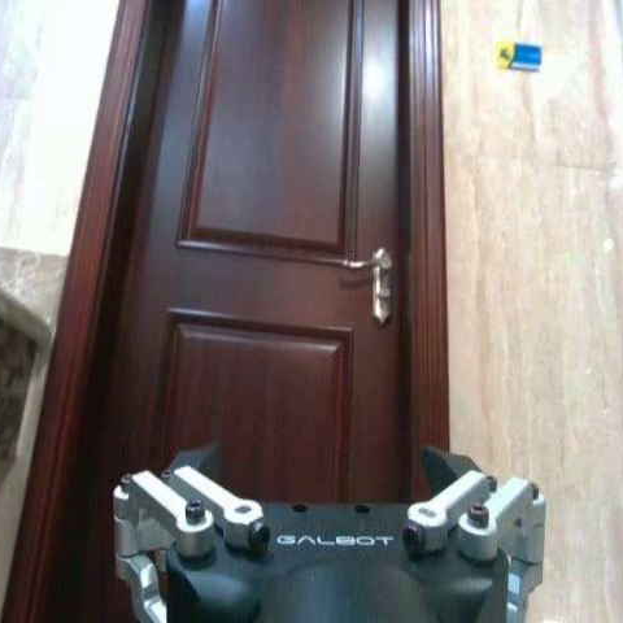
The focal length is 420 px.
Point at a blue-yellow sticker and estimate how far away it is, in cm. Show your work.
Location: (515, 55)
Edges: (498, 54), (540, 58)
Size in pixels = √((540 − 498)² + (58 − 54)²) = 42 px
Actual size ≈ 11.6 cm
Depth = focal length × actual size ÷ size in pixels = 420 × 11.6 ÷ 42 = 116.0 cm
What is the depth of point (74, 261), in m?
0.891
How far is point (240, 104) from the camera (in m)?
1.149
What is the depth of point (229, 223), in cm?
106.5
